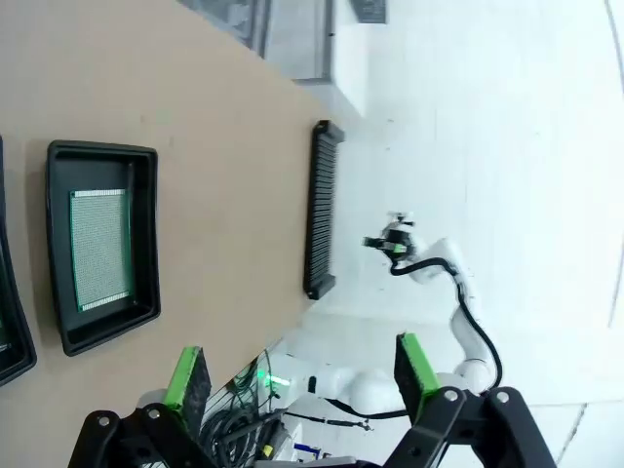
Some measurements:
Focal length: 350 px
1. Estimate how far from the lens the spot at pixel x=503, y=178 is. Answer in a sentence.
Looking through the camera, the spot at pixel x=503, y=178 is about 182cm away.
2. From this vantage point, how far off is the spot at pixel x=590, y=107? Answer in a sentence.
The range from the camera to the spot at pixel x=590, y=107 is 157cm.
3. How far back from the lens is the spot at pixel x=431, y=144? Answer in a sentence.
The camera sees the spot at pixel x=431, y=144 at a depth of 194cm.
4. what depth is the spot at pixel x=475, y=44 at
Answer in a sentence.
The spot at pixel x=475, y=44 has a depth from the camera of 179cm.
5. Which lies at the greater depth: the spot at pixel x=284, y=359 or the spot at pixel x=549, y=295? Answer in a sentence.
From the camera's viewpoint, the farther of the spot at pixel x=284, y=359 and the spot at pixel x=549, y=295 is the spot at pixel x=549, y=295.
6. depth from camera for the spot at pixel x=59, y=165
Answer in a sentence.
The spot at pixel x=59, y=165 lies at roughly 26cm from the camera.
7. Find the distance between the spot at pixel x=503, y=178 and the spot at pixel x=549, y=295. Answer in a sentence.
Between the spot at pixel x=503, y=178 and the spot at pixel x=549, y=295, the distance is 76cm.
